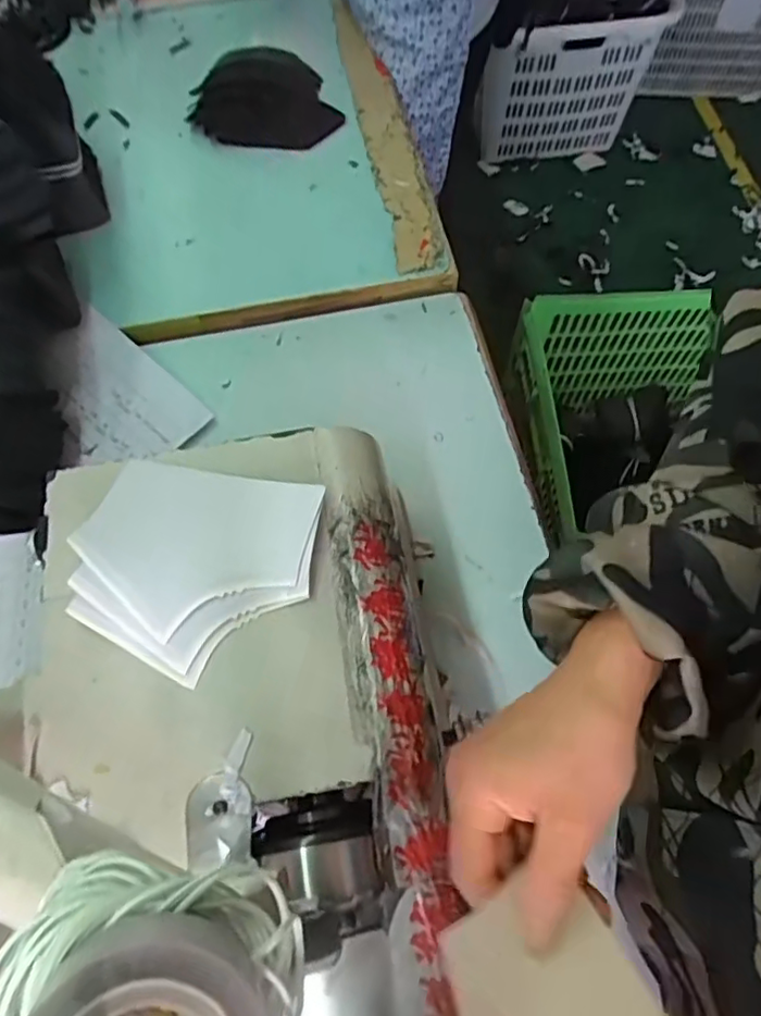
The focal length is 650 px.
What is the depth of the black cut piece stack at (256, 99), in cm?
77.6
